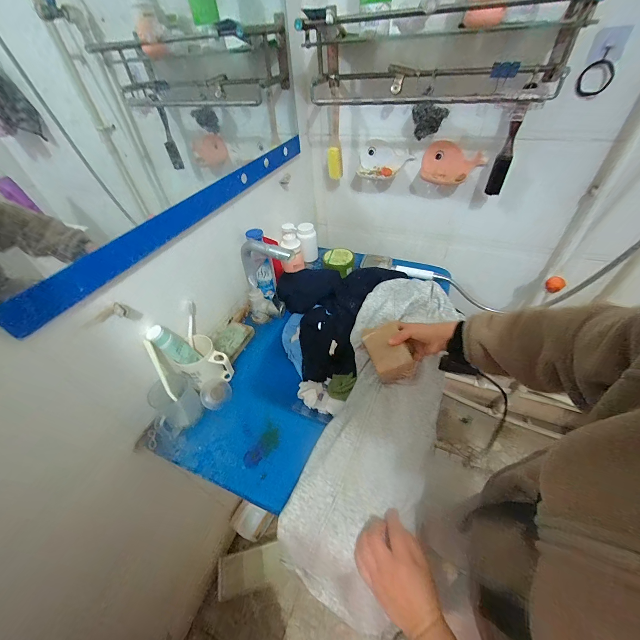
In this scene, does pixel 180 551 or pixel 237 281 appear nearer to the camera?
pixel 237 281

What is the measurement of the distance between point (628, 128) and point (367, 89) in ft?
1.94

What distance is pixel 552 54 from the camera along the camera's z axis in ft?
1.86

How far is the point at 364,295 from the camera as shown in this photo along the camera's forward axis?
2.406 ft

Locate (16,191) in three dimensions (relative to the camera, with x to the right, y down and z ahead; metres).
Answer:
(-1.373, -0.580, 1.271)

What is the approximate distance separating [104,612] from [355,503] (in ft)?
2.85

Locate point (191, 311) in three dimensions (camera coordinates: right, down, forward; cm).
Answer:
(-27.0, -1.7, 58.9)

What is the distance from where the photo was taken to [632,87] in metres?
0.57

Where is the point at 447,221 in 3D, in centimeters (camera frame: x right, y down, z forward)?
(39.6, -30.7, 87.6)

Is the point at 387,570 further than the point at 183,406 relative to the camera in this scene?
No

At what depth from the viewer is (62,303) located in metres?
0.37

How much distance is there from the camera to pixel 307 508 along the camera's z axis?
0.44 m

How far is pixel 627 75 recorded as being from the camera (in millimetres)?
558

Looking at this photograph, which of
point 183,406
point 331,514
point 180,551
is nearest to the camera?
point 331,514

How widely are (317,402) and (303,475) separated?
0.20 metres

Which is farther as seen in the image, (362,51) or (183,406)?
(362,51)

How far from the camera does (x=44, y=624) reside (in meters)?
0.67

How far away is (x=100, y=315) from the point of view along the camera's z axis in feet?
1.40

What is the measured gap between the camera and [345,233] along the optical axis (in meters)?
1.02

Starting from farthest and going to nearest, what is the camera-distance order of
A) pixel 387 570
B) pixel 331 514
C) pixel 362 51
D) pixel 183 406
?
pixel 362 51 → pixel 183 406 → pixel 331 514 → pixel 387 570

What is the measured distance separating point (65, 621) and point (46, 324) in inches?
33.89

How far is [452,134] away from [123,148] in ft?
3.96

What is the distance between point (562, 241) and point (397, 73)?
659mm
